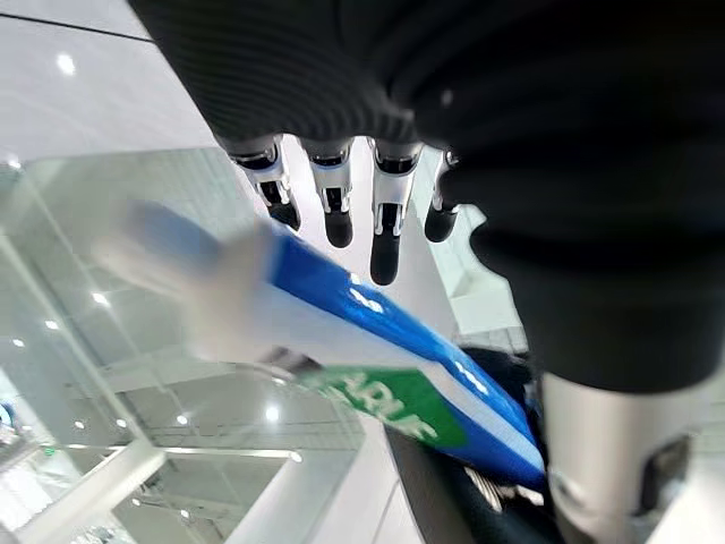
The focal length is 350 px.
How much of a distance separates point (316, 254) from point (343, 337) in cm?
1.9

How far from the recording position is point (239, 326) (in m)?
0.091

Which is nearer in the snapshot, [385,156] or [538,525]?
[538,525]

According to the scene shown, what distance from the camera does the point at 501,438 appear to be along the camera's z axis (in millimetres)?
98

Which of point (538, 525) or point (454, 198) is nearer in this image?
point (454, 198)

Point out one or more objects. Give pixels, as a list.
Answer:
- box (385, 341)

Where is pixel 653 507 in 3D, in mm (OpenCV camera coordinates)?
(68, 51, 85)

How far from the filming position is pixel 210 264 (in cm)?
9.0

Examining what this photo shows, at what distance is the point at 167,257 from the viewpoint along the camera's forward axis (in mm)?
84

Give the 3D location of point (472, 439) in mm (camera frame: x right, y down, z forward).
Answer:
(28, 40, 98)

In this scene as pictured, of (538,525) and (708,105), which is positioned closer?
(708,105)

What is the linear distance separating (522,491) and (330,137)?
11.8cm

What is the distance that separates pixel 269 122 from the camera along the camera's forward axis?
6.8cm

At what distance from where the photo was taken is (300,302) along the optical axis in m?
0.080

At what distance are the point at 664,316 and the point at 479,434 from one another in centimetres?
6.6

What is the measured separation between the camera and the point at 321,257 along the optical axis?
77 mm

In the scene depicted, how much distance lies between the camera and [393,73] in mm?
45

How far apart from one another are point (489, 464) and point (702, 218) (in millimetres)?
83
